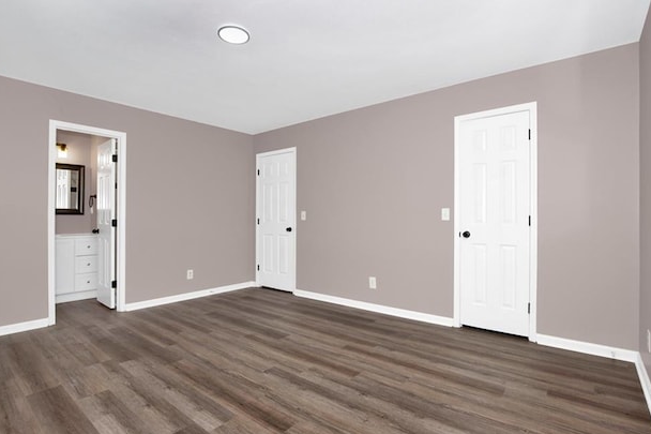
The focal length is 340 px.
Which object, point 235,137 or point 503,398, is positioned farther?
point 235,137

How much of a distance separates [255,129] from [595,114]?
4249 mm

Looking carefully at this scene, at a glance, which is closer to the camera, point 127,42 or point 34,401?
point 34,401

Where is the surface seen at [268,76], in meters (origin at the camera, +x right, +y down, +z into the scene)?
(-0.56, -1.38, 3.32)

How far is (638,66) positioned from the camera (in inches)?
102

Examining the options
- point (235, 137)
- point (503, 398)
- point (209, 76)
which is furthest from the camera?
point (235, 137)

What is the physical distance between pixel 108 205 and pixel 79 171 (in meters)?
1.36

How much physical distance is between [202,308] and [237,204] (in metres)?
1.79

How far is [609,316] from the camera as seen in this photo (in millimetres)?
2658

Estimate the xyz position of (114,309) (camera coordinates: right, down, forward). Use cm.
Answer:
(-263, 115, 422)

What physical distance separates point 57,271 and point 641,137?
6405 mm

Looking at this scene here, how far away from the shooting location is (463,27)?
242 cm

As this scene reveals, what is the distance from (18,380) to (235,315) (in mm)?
1900

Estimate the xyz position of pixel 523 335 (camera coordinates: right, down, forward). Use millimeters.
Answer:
(1853, 1115, 3106)

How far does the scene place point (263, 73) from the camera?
10.7 feet

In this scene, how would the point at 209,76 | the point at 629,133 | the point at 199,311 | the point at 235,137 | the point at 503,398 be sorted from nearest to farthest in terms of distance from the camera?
the point at 503,398 → the point at 629,133 → the point at 209,76 → the point at 199,311 → the point at 235,137

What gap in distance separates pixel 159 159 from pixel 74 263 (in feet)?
6.16

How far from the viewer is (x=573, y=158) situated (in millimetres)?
2821

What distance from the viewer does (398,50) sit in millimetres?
2781

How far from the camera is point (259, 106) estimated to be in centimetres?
422

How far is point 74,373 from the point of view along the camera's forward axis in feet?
8.26

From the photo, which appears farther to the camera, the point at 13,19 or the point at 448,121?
the point at 448,121

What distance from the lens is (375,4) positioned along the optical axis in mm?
2175
